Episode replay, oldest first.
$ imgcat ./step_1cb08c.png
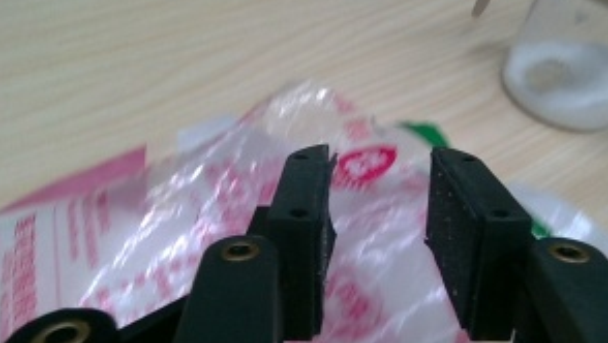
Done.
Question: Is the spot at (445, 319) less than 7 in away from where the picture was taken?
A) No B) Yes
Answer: B)

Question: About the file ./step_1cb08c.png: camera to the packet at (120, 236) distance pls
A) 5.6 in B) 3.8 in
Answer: A)

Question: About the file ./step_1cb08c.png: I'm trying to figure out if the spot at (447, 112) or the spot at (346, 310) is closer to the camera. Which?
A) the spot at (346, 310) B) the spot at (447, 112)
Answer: A)

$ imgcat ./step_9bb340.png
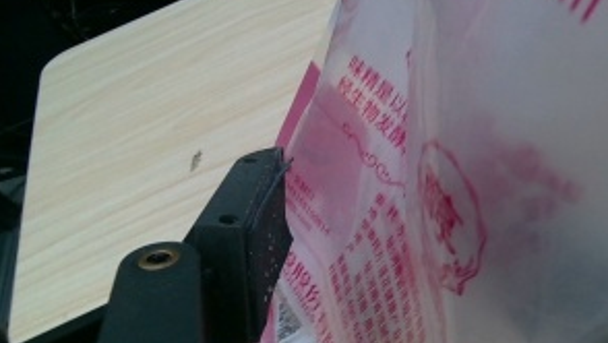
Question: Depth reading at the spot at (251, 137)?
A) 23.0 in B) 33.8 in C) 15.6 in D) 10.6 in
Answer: D)

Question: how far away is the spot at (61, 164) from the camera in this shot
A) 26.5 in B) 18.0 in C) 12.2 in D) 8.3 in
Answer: C)

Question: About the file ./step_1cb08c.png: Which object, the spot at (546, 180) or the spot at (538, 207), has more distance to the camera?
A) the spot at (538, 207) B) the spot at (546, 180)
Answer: B)

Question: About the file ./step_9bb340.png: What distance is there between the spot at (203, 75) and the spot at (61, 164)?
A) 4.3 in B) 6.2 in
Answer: A)

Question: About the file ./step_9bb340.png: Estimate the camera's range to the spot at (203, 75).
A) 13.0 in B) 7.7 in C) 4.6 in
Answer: A)

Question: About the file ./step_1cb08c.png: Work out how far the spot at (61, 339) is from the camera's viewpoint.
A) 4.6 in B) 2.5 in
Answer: B)

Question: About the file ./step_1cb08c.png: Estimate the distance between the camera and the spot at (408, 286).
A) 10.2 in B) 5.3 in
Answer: B)

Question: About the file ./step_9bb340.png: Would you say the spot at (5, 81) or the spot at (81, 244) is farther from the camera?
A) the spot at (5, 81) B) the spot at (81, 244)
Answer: A)

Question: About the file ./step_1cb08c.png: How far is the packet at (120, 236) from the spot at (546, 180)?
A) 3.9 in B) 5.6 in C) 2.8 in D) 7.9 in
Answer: D)

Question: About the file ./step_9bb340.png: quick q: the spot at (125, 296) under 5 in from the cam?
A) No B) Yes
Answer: B)

